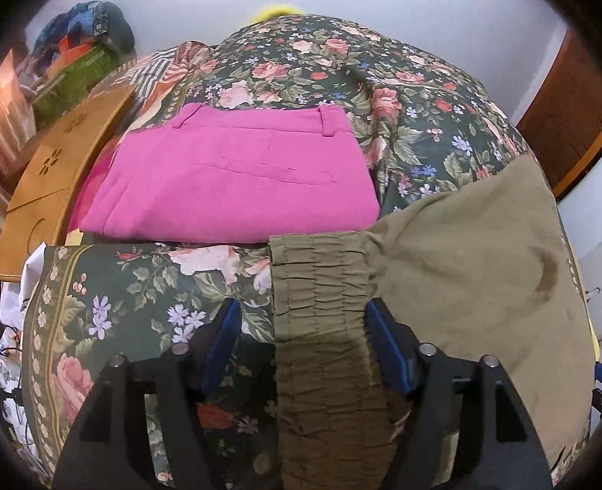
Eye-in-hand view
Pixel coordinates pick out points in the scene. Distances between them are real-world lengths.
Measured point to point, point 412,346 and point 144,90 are 78 centimeters apart.
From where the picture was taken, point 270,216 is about 16 centimeters away.
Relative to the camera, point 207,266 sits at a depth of 14 centimeters.
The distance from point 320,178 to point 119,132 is 51 centimeters.
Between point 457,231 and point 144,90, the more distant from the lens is point 144,90.
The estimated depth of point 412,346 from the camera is 7 centimeters.
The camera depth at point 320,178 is 17 centimeters.
